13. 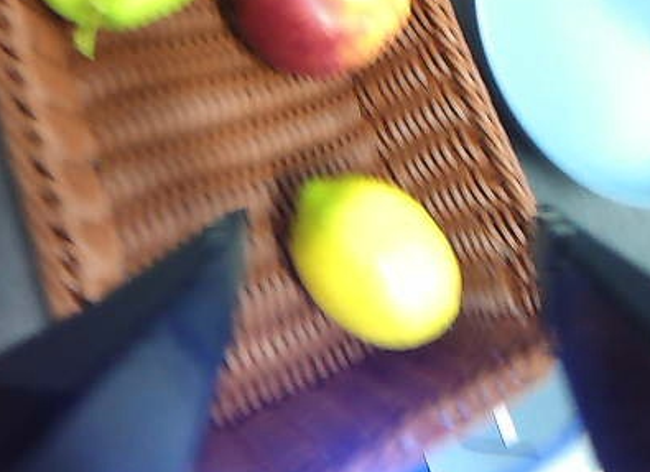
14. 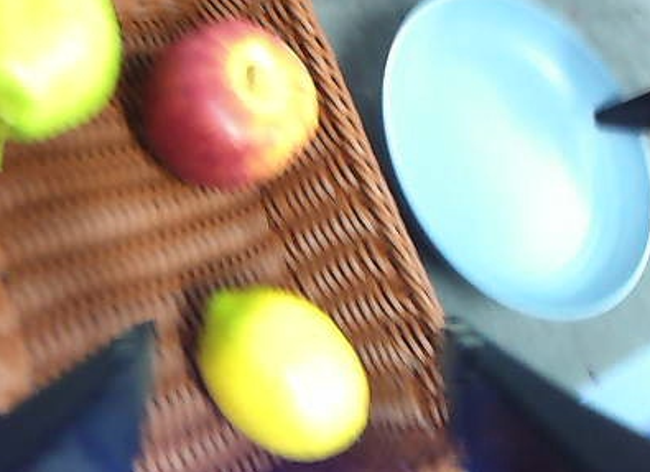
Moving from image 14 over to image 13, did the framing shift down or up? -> down
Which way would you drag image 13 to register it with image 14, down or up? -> down
